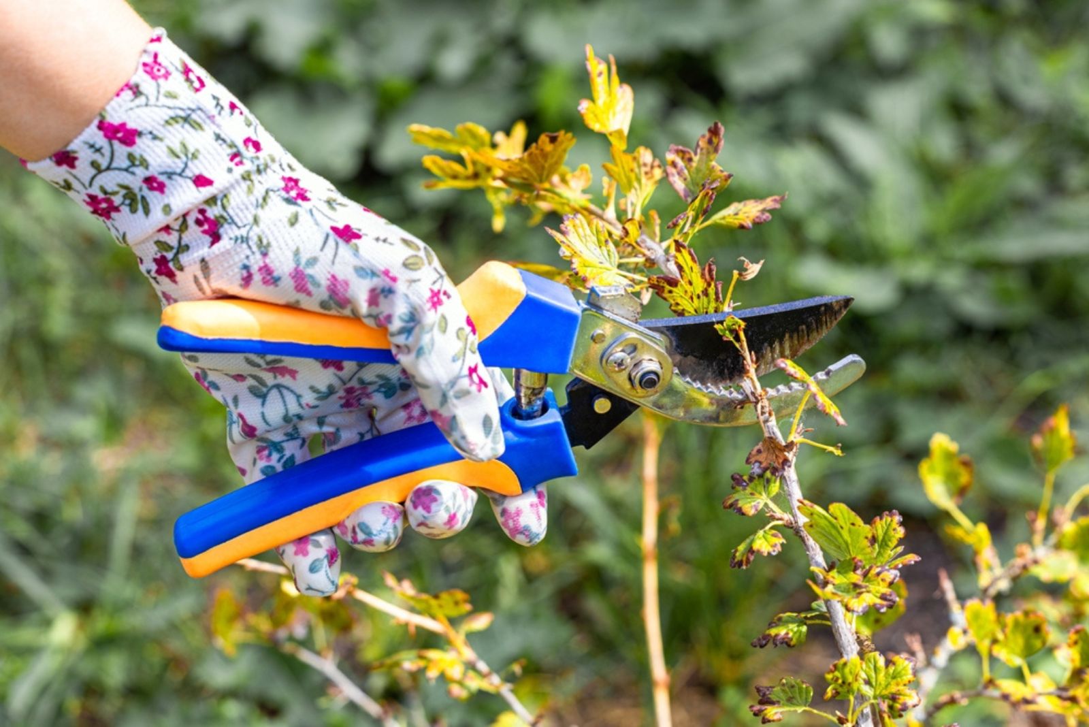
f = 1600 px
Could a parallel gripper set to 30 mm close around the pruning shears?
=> Nope.
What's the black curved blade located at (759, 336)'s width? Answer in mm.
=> It's about 20 mm across.
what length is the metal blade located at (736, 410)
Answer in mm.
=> 95 mm.
